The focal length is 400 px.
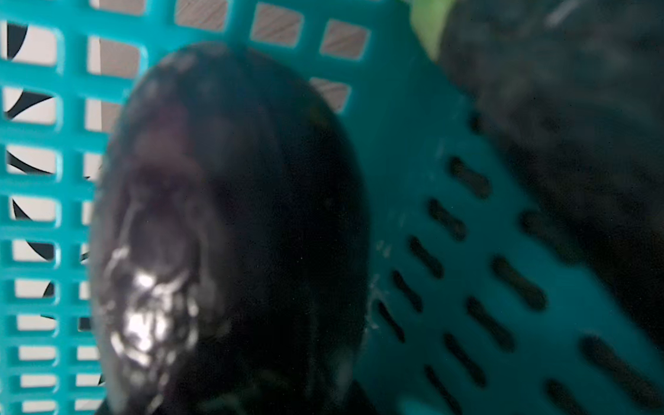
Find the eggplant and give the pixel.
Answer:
[232, 237]

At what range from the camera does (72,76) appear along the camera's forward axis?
0.200 feet

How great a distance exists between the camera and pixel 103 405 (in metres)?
0.076

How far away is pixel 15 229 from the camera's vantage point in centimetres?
7.3

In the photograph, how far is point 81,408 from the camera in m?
0.112

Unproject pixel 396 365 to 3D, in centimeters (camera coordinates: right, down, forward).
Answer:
(1.3, 3.2, 9.7)

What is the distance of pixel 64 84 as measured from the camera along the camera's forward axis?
0.061 metres

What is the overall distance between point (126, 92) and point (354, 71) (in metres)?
0.044

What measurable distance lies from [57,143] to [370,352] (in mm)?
82

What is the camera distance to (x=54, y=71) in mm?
60

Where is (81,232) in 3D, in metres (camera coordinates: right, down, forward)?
(-0.054, 0.005, 0.079)

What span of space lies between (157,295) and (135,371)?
12mm

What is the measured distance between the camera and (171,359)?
0.056 metres

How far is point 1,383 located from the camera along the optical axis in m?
0.094
